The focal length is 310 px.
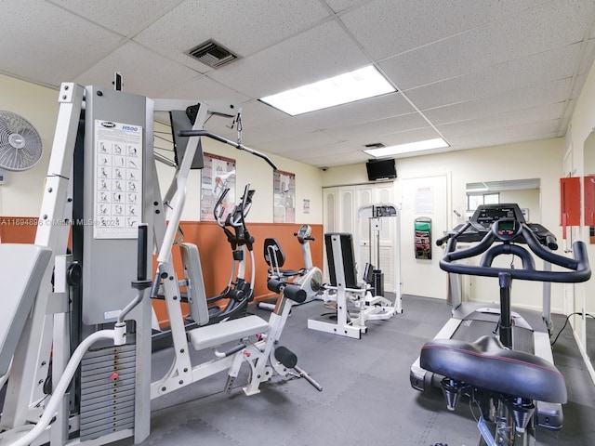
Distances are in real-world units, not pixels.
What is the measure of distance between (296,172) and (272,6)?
413 centimetres

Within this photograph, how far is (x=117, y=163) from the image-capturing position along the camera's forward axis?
5.30 ft

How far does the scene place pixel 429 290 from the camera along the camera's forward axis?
5.25 metres

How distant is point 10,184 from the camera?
2.50 meters

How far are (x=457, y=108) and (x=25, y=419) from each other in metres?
4.01

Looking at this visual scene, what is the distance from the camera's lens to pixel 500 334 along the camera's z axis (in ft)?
4.44

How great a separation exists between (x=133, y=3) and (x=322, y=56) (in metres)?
1.23

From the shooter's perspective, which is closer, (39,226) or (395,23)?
(39,226)

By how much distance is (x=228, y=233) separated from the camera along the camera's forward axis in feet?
12.6

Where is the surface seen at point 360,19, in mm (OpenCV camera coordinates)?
(380, -1231, 1852)

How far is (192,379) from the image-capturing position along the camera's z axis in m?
1.90

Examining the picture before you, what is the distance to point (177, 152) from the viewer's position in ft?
6.00

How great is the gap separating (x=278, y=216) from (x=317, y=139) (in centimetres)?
155

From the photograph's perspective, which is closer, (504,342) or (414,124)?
(504,342)

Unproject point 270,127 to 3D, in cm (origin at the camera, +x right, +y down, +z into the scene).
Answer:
(-35, -122, 391)

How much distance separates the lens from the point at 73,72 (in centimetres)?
246

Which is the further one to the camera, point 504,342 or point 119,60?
point 119,60

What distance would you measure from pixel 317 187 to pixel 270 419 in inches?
196

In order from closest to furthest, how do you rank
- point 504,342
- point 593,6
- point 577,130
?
point 504,342 < point 593,6 < point 577,130

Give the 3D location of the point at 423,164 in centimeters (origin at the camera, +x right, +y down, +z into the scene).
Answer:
(222, -102, 537)

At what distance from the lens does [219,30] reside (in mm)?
1935

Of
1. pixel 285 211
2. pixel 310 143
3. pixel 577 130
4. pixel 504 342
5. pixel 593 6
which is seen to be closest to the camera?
pixel 504 342

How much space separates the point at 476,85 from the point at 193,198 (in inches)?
131
